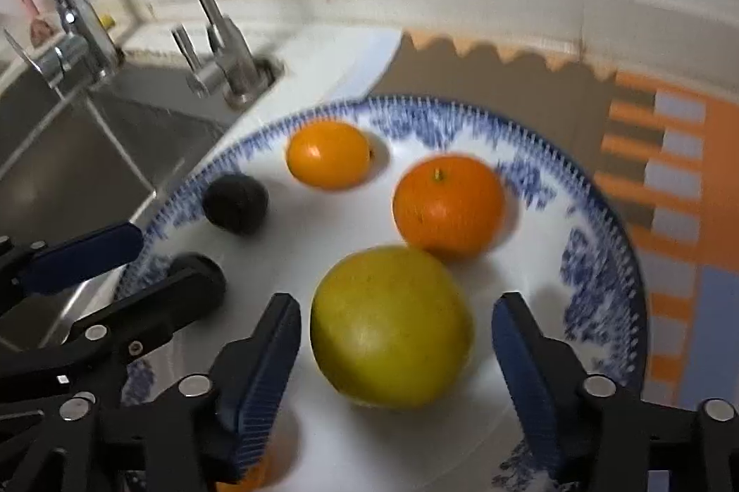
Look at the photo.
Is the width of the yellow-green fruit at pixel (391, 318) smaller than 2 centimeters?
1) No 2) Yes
1
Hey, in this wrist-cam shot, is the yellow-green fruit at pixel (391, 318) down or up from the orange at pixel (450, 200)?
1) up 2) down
2
